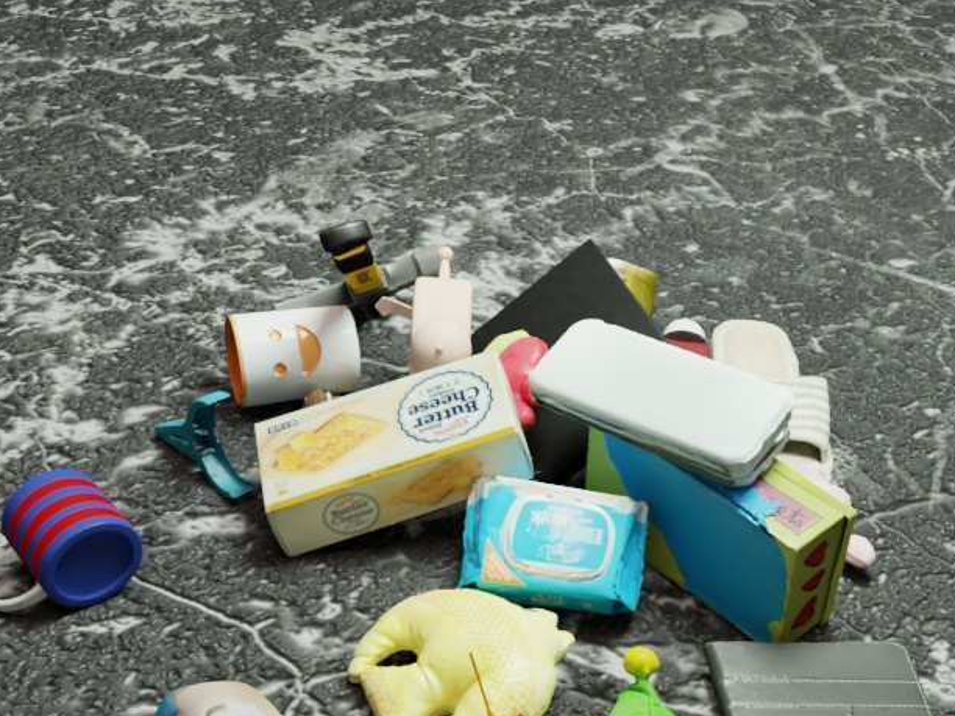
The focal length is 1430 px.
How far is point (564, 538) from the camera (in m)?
1.078
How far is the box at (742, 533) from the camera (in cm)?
114.2
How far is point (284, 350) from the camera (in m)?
1.244
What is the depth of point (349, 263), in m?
1.259
